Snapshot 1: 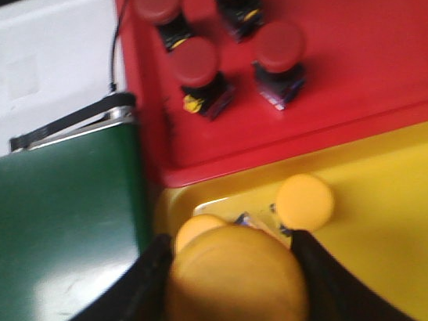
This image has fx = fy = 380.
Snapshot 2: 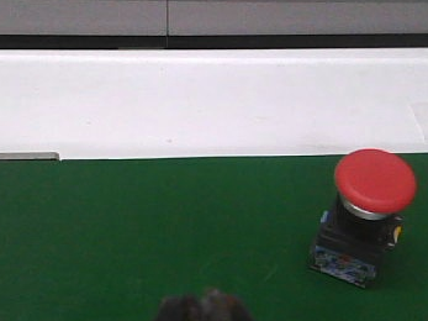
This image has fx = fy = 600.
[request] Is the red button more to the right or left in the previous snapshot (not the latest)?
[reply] Right.
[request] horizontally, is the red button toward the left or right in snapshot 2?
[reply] Right.
